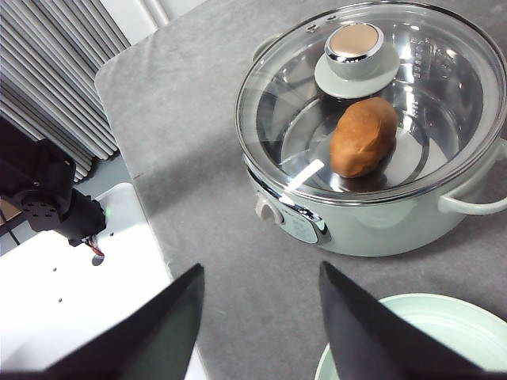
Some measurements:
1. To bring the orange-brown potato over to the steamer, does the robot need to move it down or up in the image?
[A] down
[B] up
A
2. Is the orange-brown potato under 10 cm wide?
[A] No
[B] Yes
B
